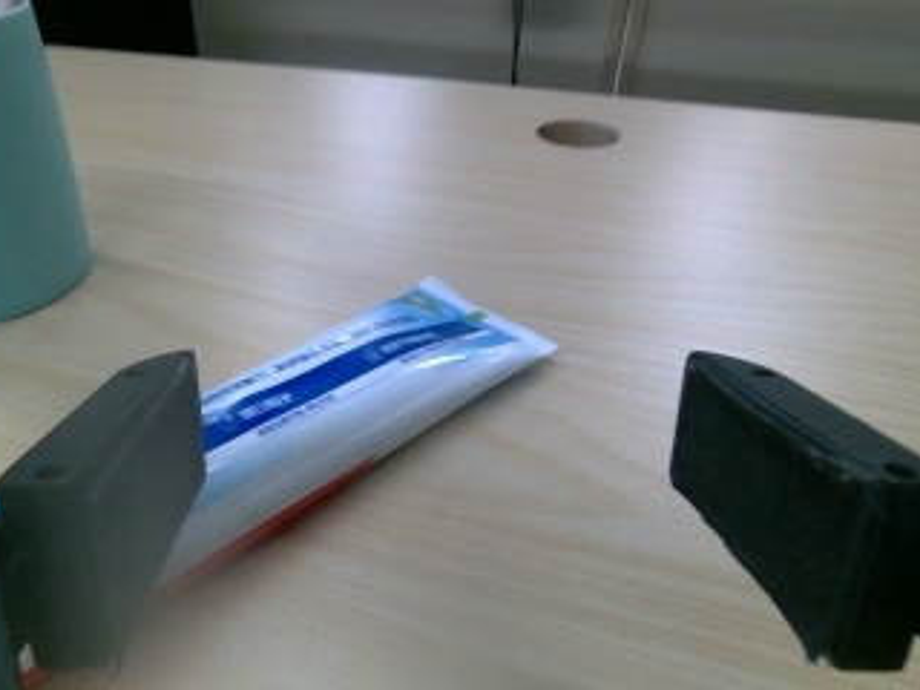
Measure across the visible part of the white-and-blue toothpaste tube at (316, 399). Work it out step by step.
Physical size: about 3.9 cm
Endpoints: (287, 353), (360, 470)
Size in the image = sqrt((360 - 287)^2 + (470 - 353)^2) = 138 px
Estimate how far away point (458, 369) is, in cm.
18.4
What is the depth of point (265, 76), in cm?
49.8
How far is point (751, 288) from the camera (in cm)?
24.1
